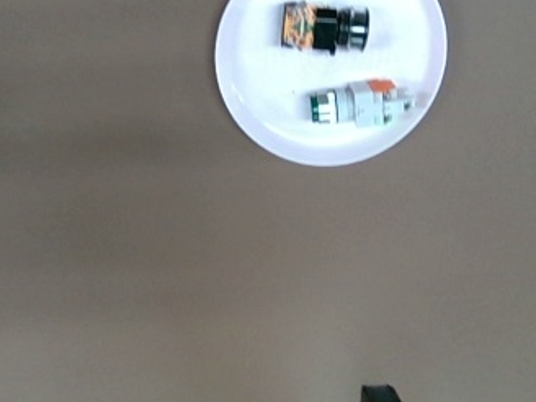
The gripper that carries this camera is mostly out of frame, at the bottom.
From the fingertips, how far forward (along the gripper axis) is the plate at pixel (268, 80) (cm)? Something like 37.4 cm.
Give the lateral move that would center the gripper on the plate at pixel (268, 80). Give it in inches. My estimate is 2.3 in right.
